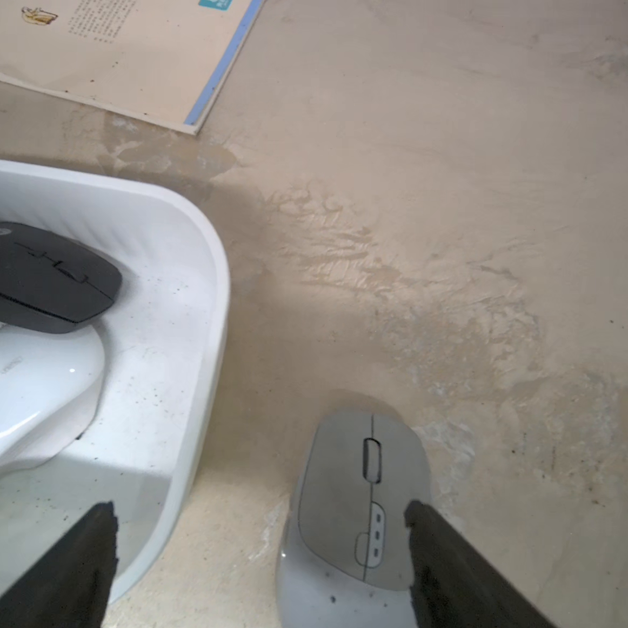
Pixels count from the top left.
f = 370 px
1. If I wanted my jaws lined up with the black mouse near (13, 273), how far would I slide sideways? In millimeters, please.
left 130mm
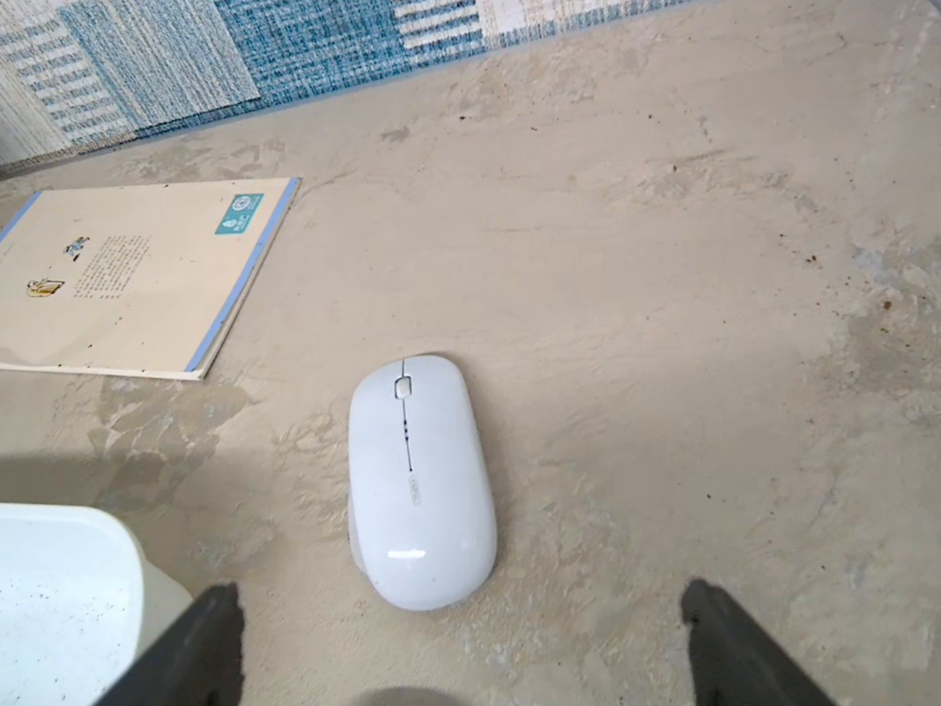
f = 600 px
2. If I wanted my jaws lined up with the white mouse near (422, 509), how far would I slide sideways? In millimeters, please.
left 18mm
